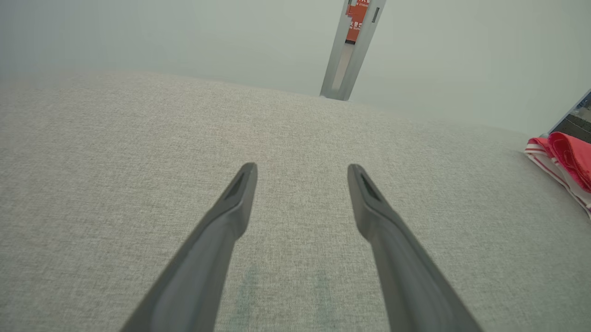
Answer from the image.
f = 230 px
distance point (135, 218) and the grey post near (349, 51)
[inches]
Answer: about 25.4 inches
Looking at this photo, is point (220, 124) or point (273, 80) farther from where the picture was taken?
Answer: point (273, 80)
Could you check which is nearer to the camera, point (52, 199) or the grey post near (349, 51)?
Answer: point (52, 199)
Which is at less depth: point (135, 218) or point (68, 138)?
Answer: point (135, 218)
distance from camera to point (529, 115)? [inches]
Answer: about 33.3 inches
